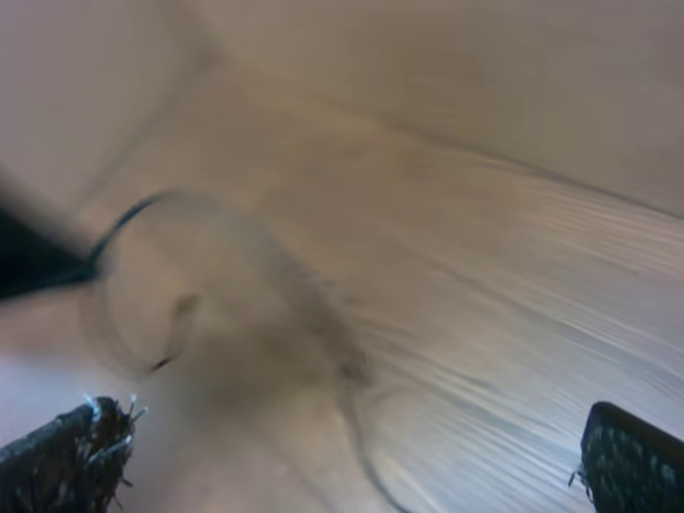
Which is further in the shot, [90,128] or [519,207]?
[90,128]

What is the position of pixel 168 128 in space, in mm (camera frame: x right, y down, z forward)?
(-353, -261, 957)

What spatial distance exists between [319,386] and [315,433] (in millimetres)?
53

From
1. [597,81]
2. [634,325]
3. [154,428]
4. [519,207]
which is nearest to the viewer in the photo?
[597,81]

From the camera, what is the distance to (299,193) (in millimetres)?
717

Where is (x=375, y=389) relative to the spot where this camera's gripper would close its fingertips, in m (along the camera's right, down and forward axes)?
(0.035, 0.116, 0.426)

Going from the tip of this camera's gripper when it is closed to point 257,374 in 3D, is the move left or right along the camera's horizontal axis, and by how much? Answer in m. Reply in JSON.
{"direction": "left", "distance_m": 0.111}

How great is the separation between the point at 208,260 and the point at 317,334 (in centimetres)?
24.3

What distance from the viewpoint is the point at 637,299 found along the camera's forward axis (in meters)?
0.45

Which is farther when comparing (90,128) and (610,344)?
(90,128)

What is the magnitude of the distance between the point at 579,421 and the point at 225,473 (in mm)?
393

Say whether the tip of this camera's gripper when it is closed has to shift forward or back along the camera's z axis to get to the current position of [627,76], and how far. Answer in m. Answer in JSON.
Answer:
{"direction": "forward", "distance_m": 0.286}

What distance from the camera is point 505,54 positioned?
45.3 centimetres

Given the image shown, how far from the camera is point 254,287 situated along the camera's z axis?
665 mm

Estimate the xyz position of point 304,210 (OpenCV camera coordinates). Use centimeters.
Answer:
(-5.5, -6.9, 69.5)

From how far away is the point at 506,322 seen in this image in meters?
0.50

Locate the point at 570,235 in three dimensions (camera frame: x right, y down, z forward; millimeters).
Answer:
(259, -23, 512)

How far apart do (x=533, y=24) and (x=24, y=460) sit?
0.46 meters

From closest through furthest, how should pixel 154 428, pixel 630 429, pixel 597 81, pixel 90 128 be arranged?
pixel 630 429
pixel 597 81
pixel 154 428
pixel 90 128

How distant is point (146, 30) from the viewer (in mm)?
916

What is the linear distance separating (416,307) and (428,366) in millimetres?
74

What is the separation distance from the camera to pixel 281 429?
544 millimetres

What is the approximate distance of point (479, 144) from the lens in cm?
61.1

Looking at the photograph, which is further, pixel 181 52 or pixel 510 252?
pixel 181 52

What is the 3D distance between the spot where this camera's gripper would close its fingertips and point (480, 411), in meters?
0.41

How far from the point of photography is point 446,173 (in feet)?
2.04

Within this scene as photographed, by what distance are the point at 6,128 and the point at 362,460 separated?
824 millimetres
